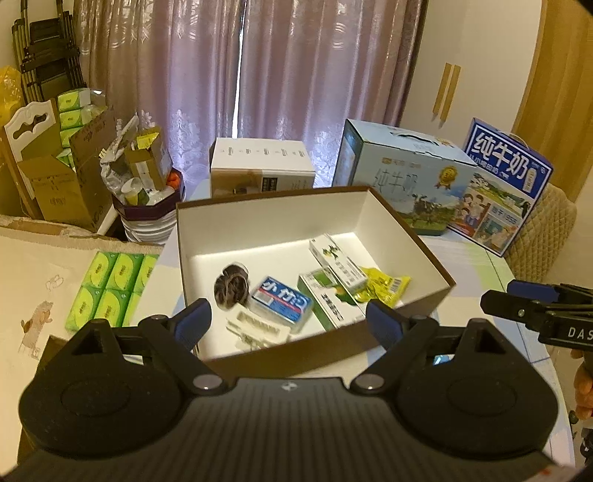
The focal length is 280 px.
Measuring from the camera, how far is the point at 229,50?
108.8 cm

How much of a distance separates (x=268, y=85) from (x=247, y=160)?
1015mm

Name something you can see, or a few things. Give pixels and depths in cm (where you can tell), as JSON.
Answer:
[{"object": "yellow packet", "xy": [386, 286], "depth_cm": 43.6}, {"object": "brown box", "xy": [426, 244]}, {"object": "blue pack", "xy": [282, 302], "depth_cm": 38.6}]

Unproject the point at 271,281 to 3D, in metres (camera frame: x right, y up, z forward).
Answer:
(-0.027, -0.069, 0.412)

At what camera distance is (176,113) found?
1340 mm

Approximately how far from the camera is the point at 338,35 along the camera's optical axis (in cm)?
106.2

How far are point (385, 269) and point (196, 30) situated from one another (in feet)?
4.524

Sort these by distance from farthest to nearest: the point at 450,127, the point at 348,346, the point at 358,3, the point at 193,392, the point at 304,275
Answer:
the point at 358,3, the point at 450,127, the point at 304,275, the point at 348,346, the point at 193,392

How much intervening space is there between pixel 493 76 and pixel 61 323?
4.730ft

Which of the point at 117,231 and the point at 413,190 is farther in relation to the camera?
the point at 117,231

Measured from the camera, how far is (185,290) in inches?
10.86

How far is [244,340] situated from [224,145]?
361 millimetres

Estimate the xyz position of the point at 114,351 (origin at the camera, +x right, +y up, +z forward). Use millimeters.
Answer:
(-52, -35, 65)

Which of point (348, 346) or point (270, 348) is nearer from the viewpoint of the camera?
point (270, 348)

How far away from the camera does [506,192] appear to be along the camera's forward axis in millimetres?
498

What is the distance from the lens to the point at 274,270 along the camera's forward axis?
1.547 ft

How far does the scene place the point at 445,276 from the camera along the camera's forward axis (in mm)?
350

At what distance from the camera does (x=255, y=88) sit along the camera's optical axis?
4.136 ft
